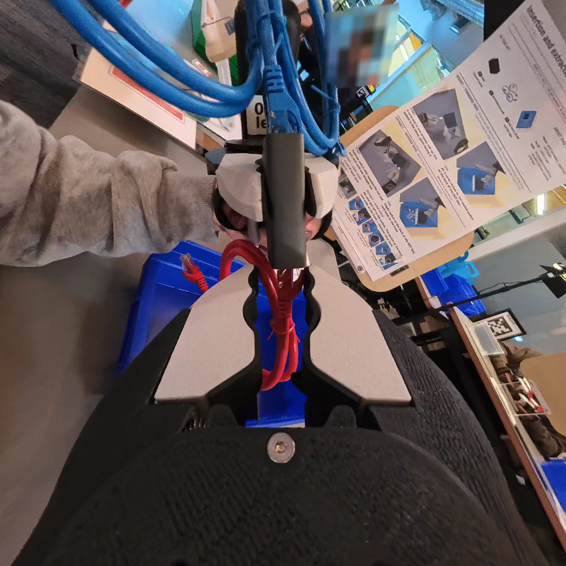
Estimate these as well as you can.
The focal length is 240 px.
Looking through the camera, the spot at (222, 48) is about 461 mm away.
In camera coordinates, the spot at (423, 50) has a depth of 4701 mm.
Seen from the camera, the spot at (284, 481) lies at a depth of 45 mm.
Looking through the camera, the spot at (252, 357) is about 74 mm away.
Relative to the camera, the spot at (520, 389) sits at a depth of 1250 mm.
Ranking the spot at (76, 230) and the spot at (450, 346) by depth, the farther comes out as the spot at (450, 346).
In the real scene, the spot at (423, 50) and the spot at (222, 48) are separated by 6595 mm, point to point.
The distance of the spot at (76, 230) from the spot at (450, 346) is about 1812 mm.
